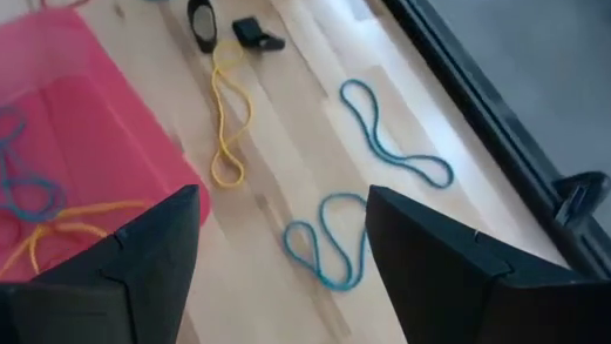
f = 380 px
Question: Sideways distance, fingertips to the black strip?
Answer: 28.5 cm right.

Question: Determine, in the wrist camera frame, whether the TCP must shift up or down to point straight at the black strip.
Answer: Down.

Question: Going 12 cm along the direction the fingers point: short of the black strip still? Yes or no?
Answer: Yes.

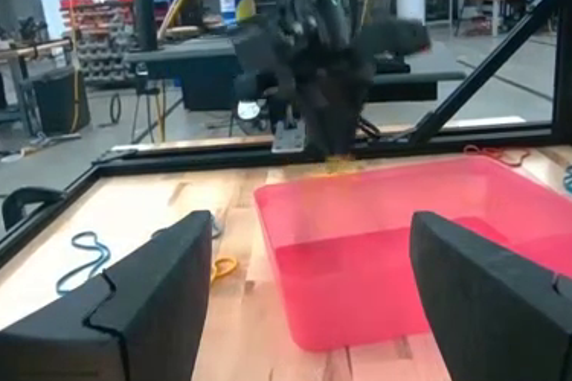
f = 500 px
Question: Sideways distance, fingertips to the pink bin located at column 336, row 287?
Answer: 3.3 cm right.

Question: Determine, in the wrist camera frame, whether the TCP must shift up or down to point straight at the pink bin.
Answer: Down.

Question: Going 9.2 cm along the direction the fingers point: short of the pink bin still? Yes or no?
Answer: Yes.

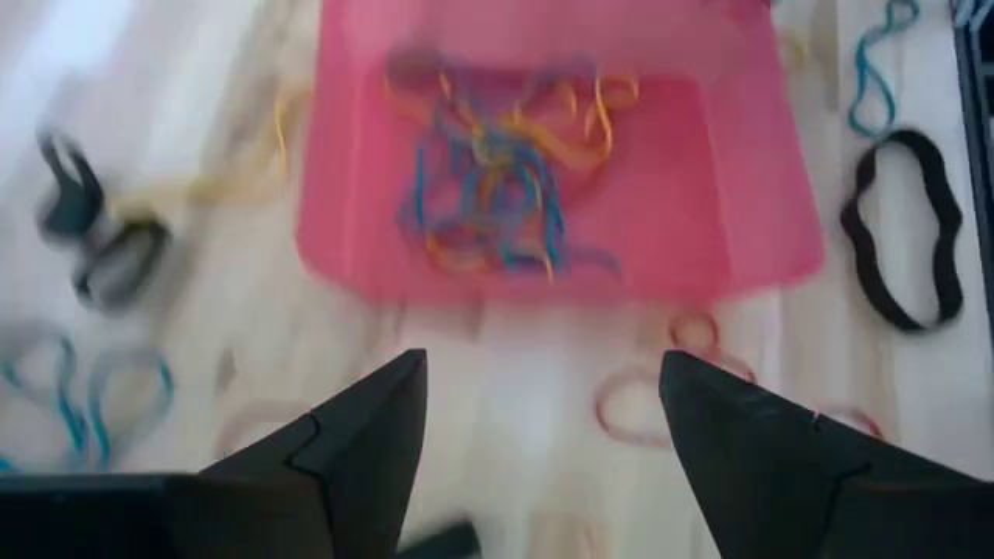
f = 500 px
Question: Sideways distance, fingertips to the pink bin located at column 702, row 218?
Answer: 11.8 cm right.

Question: Determine, in the wrist camera frame, whether the TCP must shift up or down to point straight at the black strip located at column 909, row 138.
Answer: Up.

Question: Going 60 cm along the direction the fingers point: short of the black strip located at column 909, row 138 still? Yes or no?
Answer: No.

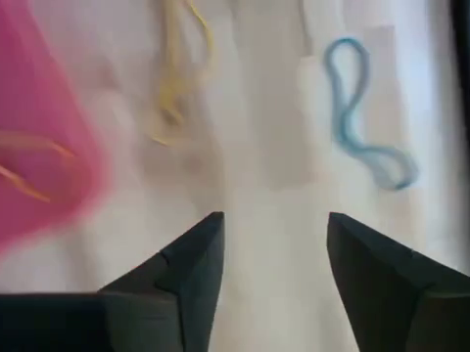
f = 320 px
Question: Sideways distance, fingertips to the pink bin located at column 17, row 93?
Answer: 16.5 cm left.

Question: Determine, in the wrist camera frame, whether the TCP must shift up or down to point straight at the pink bin.
Answer: Up.

Question: Going 4.8 cm along the direction the fingers point: short of the pink bin still? Yes or no?
Answer: Yes.

